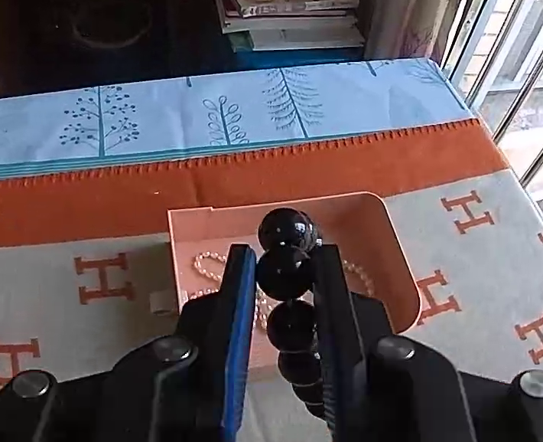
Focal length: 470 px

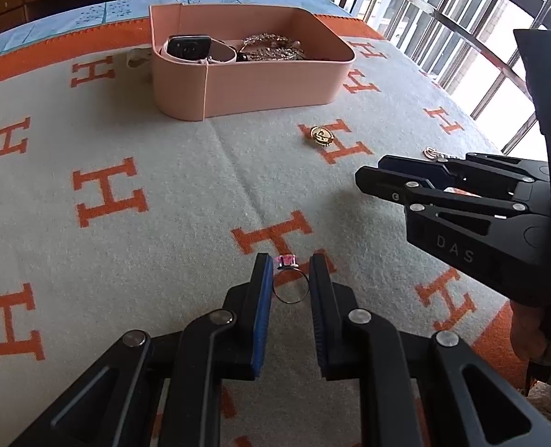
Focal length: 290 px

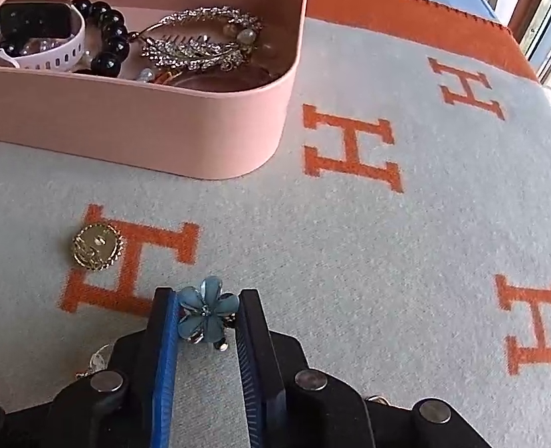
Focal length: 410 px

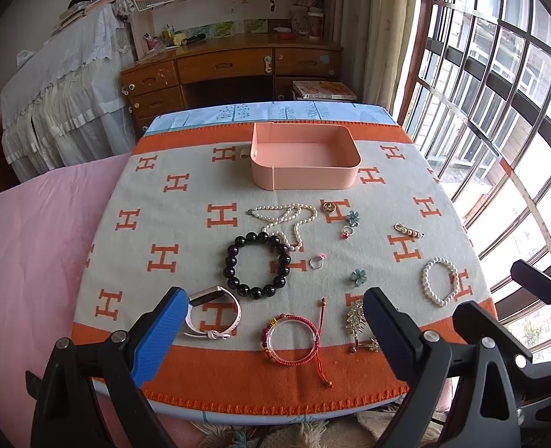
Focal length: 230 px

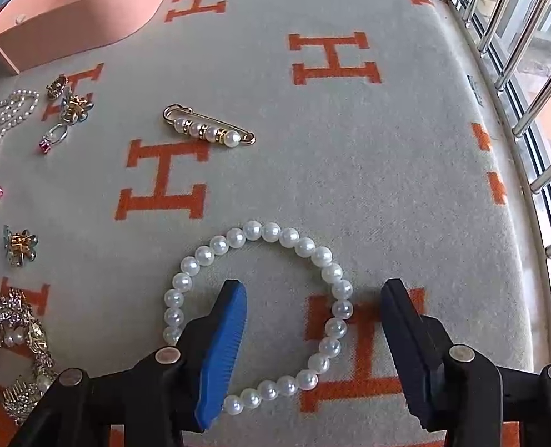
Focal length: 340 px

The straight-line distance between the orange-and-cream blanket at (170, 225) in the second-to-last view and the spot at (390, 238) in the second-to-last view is 32.8 cm.
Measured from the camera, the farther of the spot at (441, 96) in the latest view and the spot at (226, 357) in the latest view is the spot at (441, 96) in the latest view.
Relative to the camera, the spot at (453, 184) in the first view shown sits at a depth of 46.8 cm.
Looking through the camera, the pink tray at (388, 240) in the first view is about 38.3 cm away.
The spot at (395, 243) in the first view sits 37.4 cm from the camera.
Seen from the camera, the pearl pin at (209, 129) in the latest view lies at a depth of 14.2 cm.
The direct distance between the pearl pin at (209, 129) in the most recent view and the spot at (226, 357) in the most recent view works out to 9.5 cm.
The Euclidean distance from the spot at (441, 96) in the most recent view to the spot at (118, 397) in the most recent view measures 16.7 cm.
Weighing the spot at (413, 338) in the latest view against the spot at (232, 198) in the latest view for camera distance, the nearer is the spot at (413, 338) in the latest view.
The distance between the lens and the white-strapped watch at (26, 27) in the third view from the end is 17.6 cm.
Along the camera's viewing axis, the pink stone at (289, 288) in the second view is 15.5 cm out.
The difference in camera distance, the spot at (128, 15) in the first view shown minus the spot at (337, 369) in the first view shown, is 112.7 cm.
